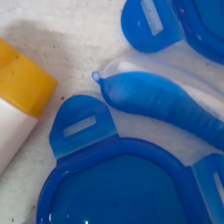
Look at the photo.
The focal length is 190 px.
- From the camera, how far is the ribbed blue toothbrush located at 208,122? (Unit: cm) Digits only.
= 9.1
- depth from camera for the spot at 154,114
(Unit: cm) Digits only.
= 9.4
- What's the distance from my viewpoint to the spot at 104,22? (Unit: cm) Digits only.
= 10.5
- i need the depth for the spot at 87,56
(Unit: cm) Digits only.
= 10.4
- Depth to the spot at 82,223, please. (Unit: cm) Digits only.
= 8.9
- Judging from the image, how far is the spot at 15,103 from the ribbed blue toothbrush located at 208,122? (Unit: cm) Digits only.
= 8.9
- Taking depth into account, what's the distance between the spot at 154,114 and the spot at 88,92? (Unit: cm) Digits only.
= 3.7
